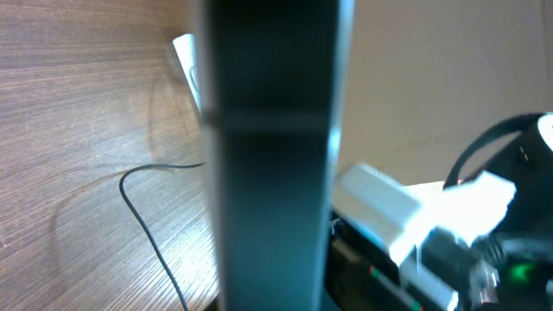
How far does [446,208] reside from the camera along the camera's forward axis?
95mm

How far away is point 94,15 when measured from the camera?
37.9 centimetres

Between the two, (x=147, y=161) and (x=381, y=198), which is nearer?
(x=381, y=198)

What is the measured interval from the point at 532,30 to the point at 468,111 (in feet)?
0.695

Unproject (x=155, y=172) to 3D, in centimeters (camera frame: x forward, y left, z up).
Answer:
(42.3, 18.4, -2.4)

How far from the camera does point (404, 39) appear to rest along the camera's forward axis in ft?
2.427

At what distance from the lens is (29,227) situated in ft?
0.917

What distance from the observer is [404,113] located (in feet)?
2.618

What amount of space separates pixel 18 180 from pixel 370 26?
79.9 centimetres

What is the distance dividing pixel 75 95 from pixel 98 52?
0.247ft

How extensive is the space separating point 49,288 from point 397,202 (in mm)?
354

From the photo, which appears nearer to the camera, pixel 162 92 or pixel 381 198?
pixel 381 198

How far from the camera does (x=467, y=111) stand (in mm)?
746

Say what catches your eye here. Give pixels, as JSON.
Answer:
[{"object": "phone", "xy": [272, 155]}, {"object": "charger cable", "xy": [142, 224]}]

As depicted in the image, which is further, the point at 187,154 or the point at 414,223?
the point at 187,154

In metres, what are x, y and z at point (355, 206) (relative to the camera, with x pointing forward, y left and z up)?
(0.102, -0.029, -0.018)

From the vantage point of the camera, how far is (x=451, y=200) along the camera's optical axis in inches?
3.83

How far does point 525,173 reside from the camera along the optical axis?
0.131m
